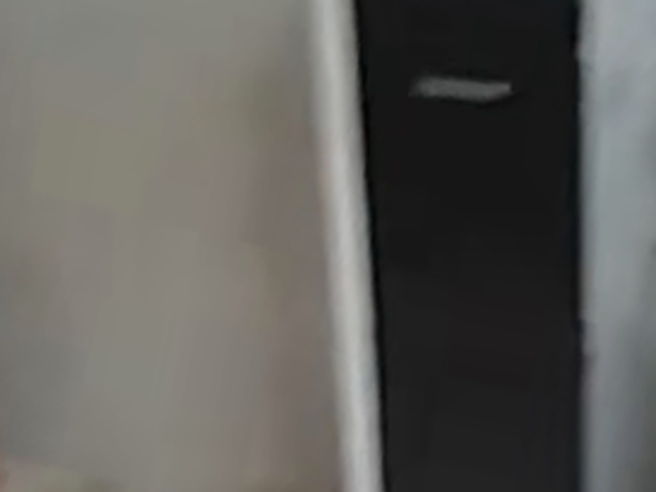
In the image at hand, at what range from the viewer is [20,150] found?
1849 millimetres

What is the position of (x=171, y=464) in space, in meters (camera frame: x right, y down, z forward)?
(-0.188, 0.263, 2.018)

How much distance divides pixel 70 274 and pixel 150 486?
0.290 m

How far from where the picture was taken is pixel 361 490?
1625mm

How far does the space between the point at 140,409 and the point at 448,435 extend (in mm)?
542

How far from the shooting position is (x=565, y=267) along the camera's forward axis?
1.446 metres

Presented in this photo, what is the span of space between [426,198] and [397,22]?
0.162 metres

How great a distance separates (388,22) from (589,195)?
218 millimetres

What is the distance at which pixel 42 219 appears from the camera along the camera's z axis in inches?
74.71

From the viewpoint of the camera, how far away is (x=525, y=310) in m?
1.484

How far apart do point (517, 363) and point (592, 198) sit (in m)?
0.183

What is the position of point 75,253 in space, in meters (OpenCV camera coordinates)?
(-0.288, 0.008, 1.914)

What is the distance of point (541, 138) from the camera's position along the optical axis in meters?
1.398

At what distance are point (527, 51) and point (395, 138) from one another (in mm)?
138

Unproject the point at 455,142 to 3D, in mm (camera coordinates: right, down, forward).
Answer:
(106, -87, 1427)

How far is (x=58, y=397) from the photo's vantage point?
2.001m

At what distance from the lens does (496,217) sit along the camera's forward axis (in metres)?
1.451

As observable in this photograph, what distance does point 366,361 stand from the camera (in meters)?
1.551
